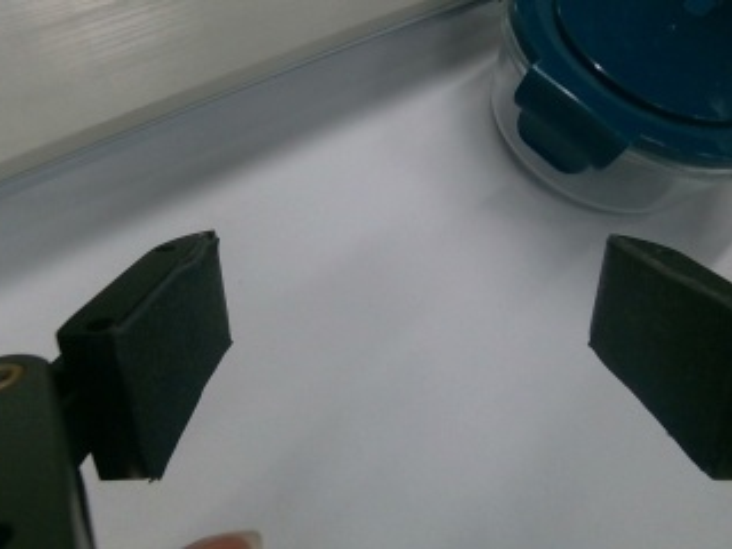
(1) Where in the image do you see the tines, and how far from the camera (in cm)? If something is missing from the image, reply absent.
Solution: absent
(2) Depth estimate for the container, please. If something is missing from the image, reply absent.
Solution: Roughly 19.7 cm
